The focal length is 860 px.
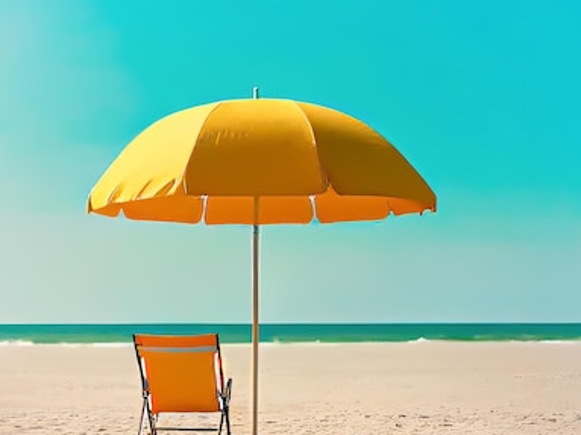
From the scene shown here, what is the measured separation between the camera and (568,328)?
45.6m

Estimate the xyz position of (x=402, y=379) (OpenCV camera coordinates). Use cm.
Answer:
(155, 224, 1204)

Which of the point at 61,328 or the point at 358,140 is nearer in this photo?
the point at 358,140

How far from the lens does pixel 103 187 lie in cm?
487

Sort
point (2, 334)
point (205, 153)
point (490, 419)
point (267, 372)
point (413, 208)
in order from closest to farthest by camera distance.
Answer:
1. point (205, 153)
2. point (413, 208)
3. point (490, 419)
4. point (267, 372)
5. point (2, 334)

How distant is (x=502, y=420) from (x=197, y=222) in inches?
127

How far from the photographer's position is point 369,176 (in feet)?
15.2

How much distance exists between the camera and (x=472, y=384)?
11.3 m

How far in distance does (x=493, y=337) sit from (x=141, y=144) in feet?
95.7

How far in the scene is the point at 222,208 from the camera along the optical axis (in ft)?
21.2

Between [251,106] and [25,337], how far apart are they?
31.4 metres

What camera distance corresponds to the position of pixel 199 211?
6.40m

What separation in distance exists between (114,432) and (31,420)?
3.85ft

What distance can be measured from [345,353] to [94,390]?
909 cm

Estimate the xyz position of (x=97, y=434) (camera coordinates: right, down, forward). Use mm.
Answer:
(-1424, 1602, 6354)

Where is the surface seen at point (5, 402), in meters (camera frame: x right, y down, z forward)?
(-2.91, 1.89, 8.73)

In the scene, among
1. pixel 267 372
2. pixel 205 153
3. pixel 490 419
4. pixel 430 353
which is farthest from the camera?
pixel 430 353

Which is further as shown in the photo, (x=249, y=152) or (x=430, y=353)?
(x=430, y=353)

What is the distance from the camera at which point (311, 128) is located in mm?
4687

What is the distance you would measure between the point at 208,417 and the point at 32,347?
51.4 feet

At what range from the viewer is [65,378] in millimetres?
12032

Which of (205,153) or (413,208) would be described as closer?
(205,153)

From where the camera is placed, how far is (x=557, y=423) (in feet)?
24.0
